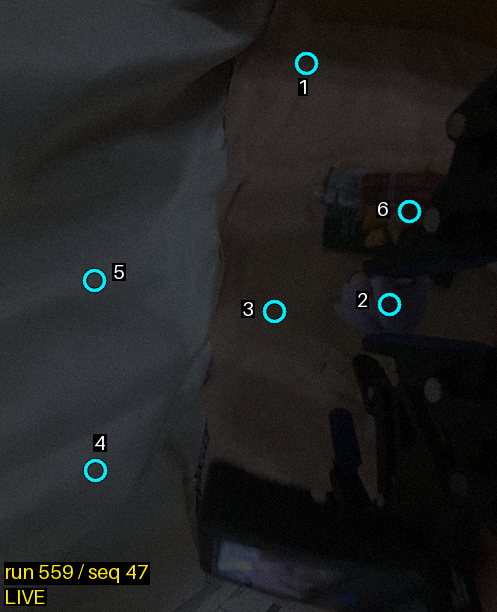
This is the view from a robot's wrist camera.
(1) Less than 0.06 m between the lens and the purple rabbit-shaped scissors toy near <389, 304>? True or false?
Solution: False.
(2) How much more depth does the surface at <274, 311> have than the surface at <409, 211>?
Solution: The gap is 0.091 m.
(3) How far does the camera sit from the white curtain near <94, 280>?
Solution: That's 0.226 m.
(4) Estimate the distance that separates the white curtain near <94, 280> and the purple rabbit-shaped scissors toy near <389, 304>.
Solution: I get 0.208 m.
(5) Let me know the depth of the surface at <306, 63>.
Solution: That's 0.186 m.
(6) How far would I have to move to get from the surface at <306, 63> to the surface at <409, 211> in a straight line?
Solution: It comes to 0.140 m.
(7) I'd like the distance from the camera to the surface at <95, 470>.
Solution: 0.210 m.
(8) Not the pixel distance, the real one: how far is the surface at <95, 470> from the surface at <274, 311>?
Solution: About 0.198 m.
